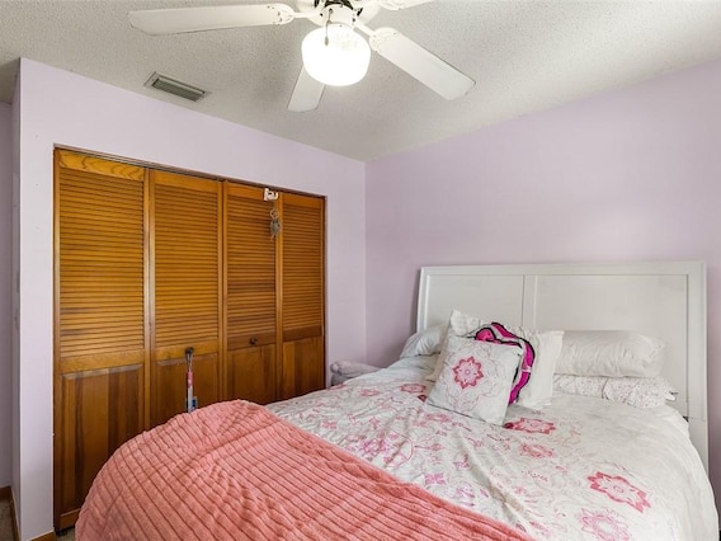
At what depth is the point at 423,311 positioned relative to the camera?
3.08 m

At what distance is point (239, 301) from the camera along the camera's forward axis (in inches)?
113

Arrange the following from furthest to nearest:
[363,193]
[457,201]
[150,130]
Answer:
[363,193] → [457,201] → [150,130]

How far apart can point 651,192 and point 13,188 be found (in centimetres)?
358

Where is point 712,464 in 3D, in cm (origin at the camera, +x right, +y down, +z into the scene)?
(175, 96, 192)

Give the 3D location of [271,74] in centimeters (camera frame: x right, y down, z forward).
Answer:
(-47, -105, 211)

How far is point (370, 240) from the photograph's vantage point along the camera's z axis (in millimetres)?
3680

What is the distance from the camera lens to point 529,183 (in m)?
2.59

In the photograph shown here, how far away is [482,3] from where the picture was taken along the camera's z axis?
60.7 inches

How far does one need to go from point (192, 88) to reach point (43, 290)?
52.4 inches

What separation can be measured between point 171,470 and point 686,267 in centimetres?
242

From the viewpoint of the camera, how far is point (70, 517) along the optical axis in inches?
84.5

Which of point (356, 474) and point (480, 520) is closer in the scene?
point (480, 520)

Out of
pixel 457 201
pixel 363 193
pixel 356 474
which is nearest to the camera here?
pixel 356 474

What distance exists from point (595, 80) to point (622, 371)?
5.12 feet

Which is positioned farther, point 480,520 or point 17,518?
point 17,518

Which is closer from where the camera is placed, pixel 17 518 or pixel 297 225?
pixel 17 518

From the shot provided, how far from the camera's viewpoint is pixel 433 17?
1.63 m

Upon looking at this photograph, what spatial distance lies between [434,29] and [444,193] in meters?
1.47

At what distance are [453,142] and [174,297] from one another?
2.28 meters

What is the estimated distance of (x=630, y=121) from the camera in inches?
85.7

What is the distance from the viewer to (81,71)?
211cm

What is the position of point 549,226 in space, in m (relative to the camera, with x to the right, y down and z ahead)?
(1.21, -0.28, 2.50)
